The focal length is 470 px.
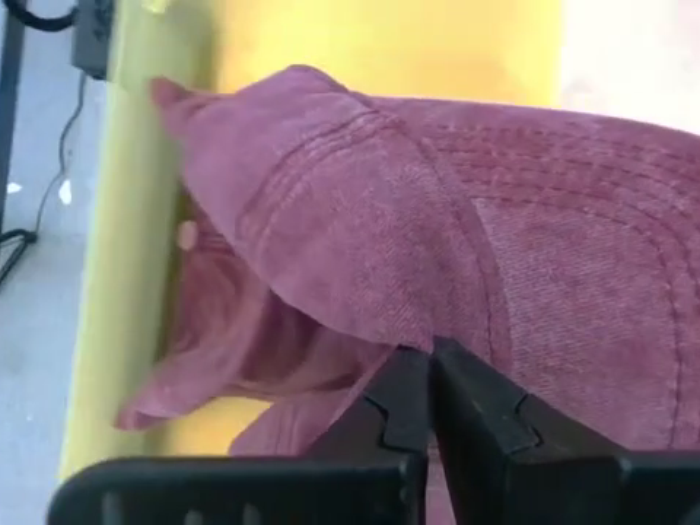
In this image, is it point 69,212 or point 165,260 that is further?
point 69,212

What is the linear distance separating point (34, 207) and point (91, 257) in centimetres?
130.5

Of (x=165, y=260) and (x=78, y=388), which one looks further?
(x=165, y=260)

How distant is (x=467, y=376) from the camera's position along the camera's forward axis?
0.264 ft

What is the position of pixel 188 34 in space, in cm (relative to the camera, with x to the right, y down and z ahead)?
(-8.1, -11.5, 24.2)

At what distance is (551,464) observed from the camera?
0.152 ft

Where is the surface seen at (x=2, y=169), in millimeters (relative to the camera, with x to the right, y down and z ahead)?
(-944, -252, 1335)

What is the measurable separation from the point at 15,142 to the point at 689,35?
61.14 inches

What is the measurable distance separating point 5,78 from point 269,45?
1448 mm

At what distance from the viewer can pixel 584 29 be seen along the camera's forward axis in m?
0.220

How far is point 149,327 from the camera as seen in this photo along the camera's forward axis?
26.7 cm

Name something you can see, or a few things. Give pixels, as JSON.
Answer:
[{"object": "hat", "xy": [566, 277]}]

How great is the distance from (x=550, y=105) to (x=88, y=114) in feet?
4.361

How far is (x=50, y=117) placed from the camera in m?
1.294

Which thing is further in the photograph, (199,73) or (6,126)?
(6,126)

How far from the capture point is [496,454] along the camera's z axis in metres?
0.060

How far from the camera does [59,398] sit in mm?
1284

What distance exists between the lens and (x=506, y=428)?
6.3cm
